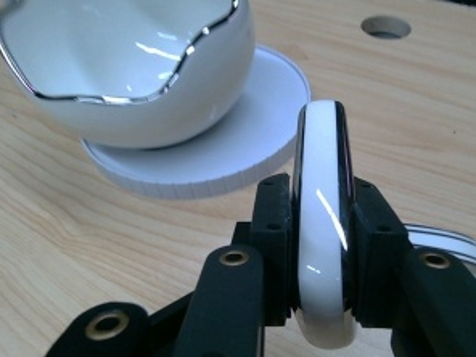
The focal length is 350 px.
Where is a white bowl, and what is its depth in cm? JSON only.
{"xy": [131, 68], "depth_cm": 24.3}
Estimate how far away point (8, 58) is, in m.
0.175
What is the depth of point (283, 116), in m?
0.245
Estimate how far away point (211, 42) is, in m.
0.169
